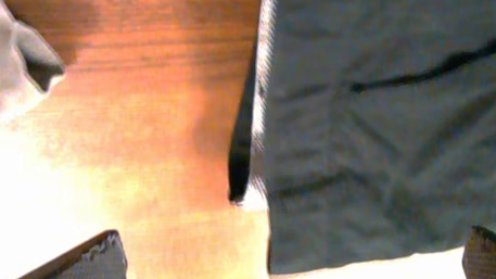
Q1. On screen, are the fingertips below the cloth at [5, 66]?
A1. yes

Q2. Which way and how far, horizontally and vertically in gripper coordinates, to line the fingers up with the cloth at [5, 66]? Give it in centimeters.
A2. left: 12.7 centimeters, then up: 2.7 centimeters

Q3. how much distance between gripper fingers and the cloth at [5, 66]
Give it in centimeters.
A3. 15.1 centimeters

